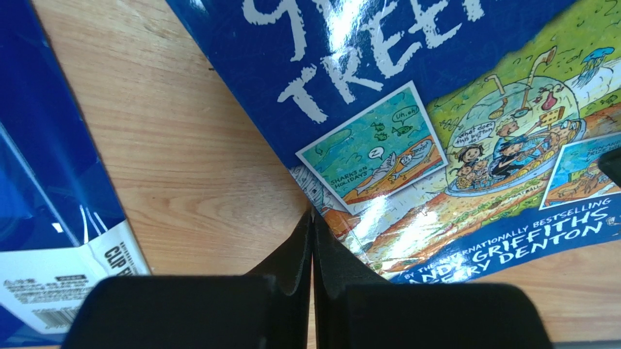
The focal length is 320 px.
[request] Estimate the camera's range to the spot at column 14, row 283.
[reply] around 126 mm
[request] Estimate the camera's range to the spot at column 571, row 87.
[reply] around 93 mm
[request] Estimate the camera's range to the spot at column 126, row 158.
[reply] around 112 mm
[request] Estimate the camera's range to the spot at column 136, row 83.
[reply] around 95 mm
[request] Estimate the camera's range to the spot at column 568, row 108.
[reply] around 98 mm
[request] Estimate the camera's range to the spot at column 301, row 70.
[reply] around 77 mm
